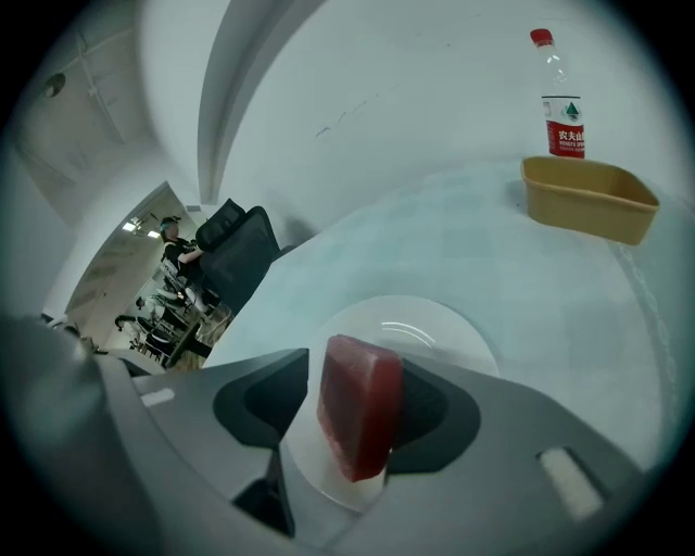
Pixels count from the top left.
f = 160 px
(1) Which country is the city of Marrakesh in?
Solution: Marrakesh is in Morocco.
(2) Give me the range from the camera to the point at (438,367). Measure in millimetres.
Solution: 90
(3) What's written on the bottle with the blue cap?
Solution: The bottle's cap is actually red, not blue.
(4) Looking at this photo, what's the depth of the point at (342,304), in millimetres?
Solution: 182
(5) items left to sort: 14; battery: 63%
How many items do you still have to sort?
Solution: I have 14 items left to sort.
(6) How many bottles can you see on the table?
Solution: Just one.
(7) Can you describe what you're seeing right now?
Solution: My gripper is holding a reddish block above a white plate on a pale checked tablecloth, with a yellow container and a bottle further back and a person visible off to the left.
